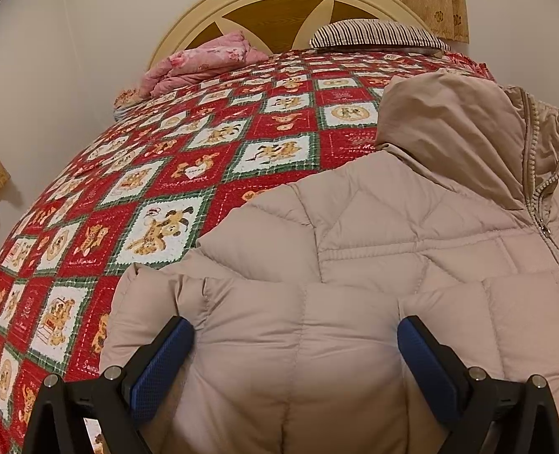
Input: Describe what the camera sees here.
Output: A beige quilted jacket with a zipper lies in the foreground on a bed, with dark gripper fingers with blue pads reaching in from the bottom. The bed is covered with a red, green and white checked quilt showing teddy bears, and a striped pillow and some pink fabric rest near a curved wooden headboard. The wall behind is plain and pale.
Input: I want to know how far the red patchwork quilt located at (157, 191) is from the camera. I need it in cm. Number only.
Output: 24.9
Input: Judging by depth only, is the pink blanket located at (203, 62) nearer to the viewer than the spot at (449, 335)?
Output: no
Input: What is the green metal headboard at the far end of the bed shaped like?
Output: It's wooden, not green metal, with a curved, arched top.
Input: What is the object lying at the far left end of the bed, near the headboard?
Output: It is a crumpled pink piece of bedding or cloth.
Input: Which object, the striped pillow located at (378, 33) or the spot at (126, 174), has more distance to the camera?
Output: striped pillow located at (378, 33)
Input: Compare the depth of the spot at (416, 197) and the spot at (406, 445). Which is farther?
Output: spot at (416, 197)
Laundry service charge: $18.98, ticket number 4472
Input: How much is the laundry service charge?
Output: The laundry service charge is $18.98.
